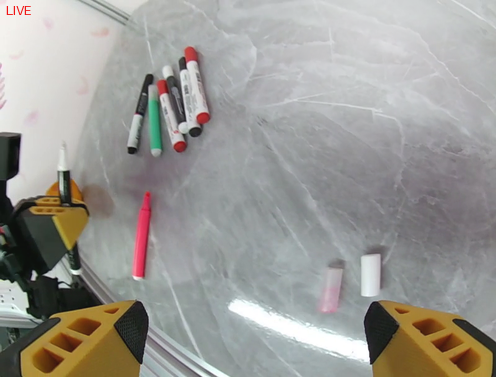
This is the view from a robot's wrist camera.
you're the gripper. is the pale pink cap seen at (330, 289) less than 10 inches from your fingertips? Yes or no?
Yes.
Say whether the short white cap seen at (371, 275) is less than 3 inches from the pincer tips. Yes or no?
No.
